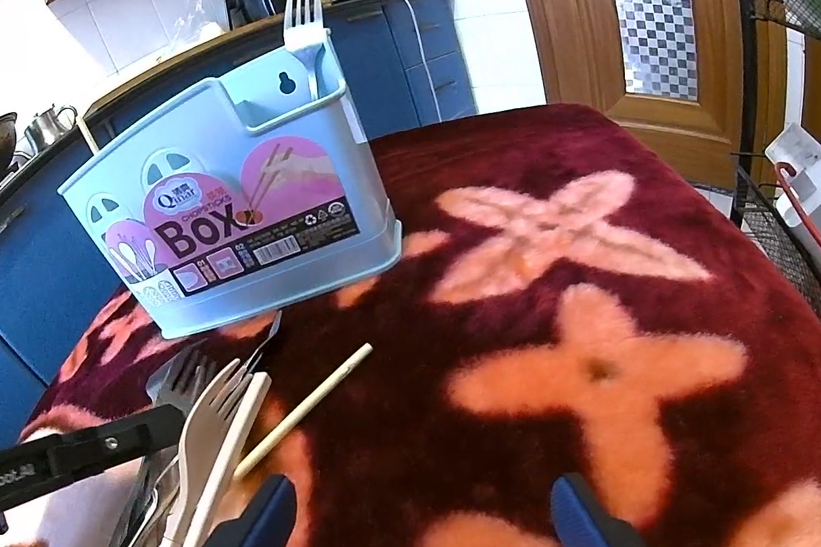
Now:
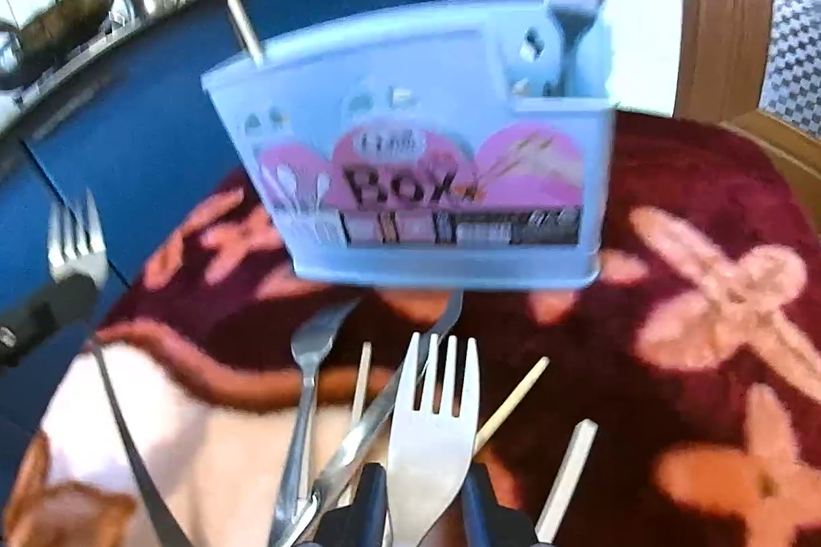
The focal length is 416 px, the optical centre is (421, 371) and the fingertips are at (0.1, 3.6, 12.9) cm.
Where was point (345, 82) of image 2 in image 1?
[140, 159]
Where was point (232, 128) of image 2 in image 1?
[85, 223]
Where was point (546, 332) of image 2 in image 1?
[342, 314]
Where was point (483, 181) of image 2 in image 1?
[255, 202]
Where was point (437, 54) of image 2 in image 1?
[189, 112]
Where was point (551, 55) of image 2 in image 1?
[303, 85]
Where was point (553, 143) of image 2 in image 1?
[293, 148]
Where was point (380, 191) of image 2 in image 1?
[187, 240]
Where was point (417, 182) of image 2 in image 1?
[209, 223]
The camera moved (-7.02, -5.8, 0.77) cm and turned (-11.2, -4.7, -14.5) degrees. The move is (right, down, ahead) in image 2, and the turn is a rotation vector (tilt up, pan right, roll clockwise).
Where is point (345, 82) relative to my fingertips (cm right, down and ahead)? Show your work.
Same point in image 1: (140, 159)
Lens distortion: too large to triangulate
Depth ≈ 13.7 cm
Right of the camera ≈ -3.1 cm
Down from the camera ≈ -11.8 cm
Offset = (right, down, depth) - fingertips = (-3.1, -11.8, 13.7) - (0.1, 3.6, 12.9) = (-3.2, -15.4, 0.8) cm
Between the fingers? no
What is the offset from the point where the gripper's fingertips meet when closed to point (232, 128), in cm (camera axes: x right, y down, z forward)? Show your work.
Same point in image 1: (85, 223)
Lens distortion: too large to triangulate
Depth ≈ 17.1 cm
Right of the camera ≈ -9.8 cm
Down from the camera ≈ -12.5 cm
Offset = (right, down, depth) - fingertips = (-9.8, -12.5, 17.1) - (0.1, 3.6, 12.9) = (-9.9, -16.1, 4.2) cm
Between the fingers? no
